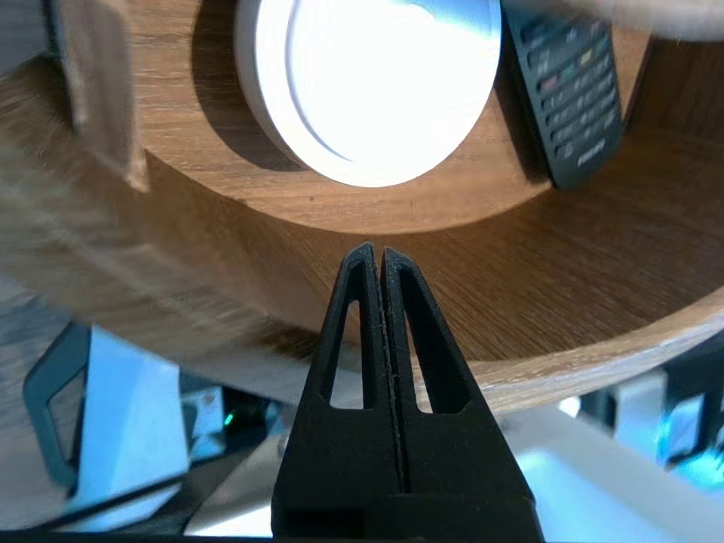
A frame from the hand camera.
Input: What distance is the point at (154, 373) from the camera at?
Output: 471 mm.
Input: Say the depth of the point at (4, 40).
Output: 481 mm.
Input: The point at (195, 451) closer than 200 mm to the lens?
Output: No.
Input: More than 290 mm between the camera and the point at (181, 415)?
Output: Yes.
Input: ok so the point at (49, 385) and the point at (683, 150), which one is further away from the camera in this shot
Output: The point at (49, 385).
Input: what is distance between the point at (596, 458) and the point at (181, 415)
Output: 395 mm.
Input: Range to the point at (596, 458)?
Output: 280 mm.
